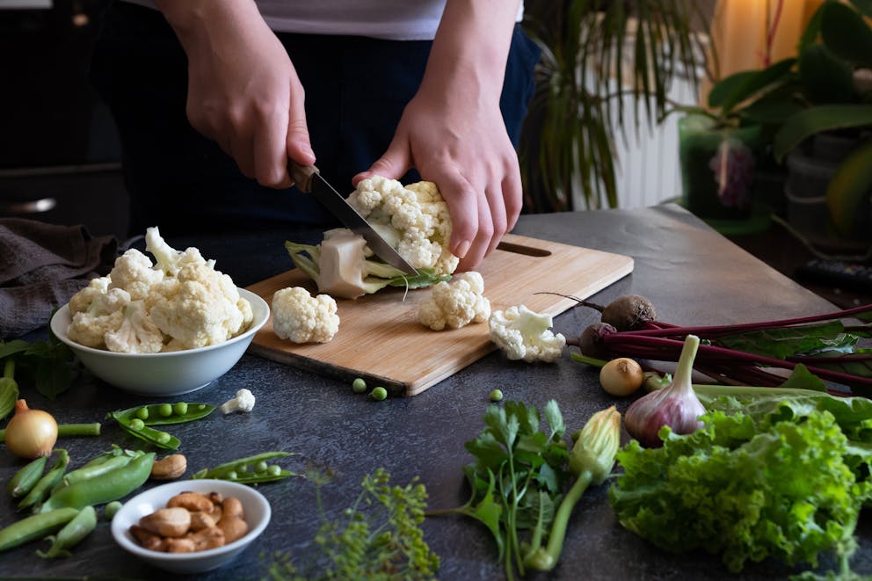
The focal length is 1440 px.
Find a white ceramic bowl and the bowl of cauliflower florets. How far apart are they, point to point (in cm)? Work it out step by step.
White ceramic bowl: pixel (163, 364), depth ≈ 98.9 cm
Bowl of cauliflower florets: pixel (161, 321), depth ≈ 99.0 cm
Difference across the image ≈ 3.0 cm
Depth difference = 99.0 − 98.9 = 0.1 cm
Total distance = √(difference across the image² + depth difference²) = √(3.0² + 0.1²) = 3.0 cm
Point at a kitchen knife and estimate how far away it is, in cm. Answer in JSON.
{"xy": [345, 214], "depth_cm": 119.5}
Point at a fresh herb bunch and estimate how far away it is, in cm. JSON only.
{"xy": [517, 477], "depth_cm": 87.7}
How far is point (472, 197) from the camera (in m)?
1.221
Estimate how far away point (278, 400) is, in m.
1.032
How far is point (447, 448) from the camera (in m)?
0.955
